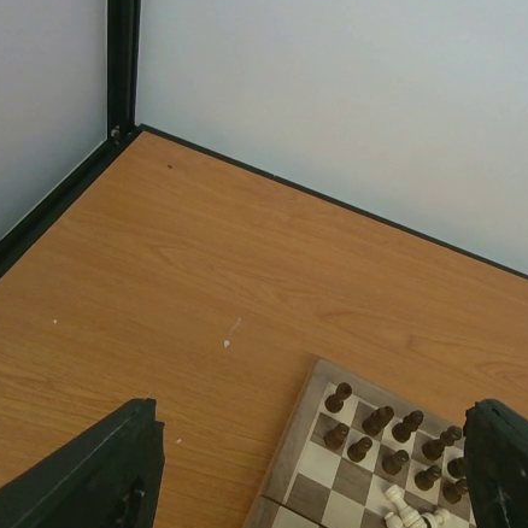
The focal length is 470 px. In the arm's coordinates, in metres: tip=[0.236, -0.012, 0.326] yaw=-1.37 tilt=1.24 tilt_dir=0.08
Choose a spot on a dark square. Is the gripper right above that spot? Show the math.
Dark square: at (308, 498)
Where the gripper would land: below the picture
Error right in the picture ≈ 0.091 m
Error up in the picture ≈ 0.088 m
Picture right, in the arm's axes = (cos(yaw), sin(yaw)) = (cos(-1.37), sin(-1.37)) = (0.199, -0.980)
Picture up, in the arm's axes = (-sin(yaw), cos(yaw)) = (0.980, 0.199)
Move = error right × picture right + error up × picture up = 0.091 × (0.199, -0.980) + 0.088 × (0.980, 0.199) = (0.104, -0.072) m
New position = tip + move = (0.236, -0.012) + (0.104, -0.072) = (0.340, -0.084) m
Distance to move = √(0.104² + (-0.072)²) = 0.126 m
Lined up (within 0.02 m)? 0.126 ≥ 0.02, so no
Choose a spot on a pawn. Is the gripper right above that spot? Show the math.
Pawn: at (334, 402)
Where the gripper would land: below the picture
Error right in the picture ≈ 0.112 m
Error up in the picture ≈ 0.168 m
Picture right, in the arm's axes = (cos(yaw), sin(yaw)) = (cos(-1.37), sin(-1.37)) = (0.199, -0.980)
Picture up, in the arm's axes = (-sin(yaw), cos(yaw)) = (0.980, 0.199)
Move = error right × picture right + error up × picture up = 0.112 × (0.199, -0.980) + 0.168 × (0.980, 0.199) = (0.187, -0.076) m
New position = tip + move = (0.236, -0.012) + (0.187, -0.076) = (0.423, -0.088) m
Distance to move = √(0.187² + (-0.076)²) = 0.202 m
Lined up (within 0.02 m)? 0.202 ≥ 0.02, so no
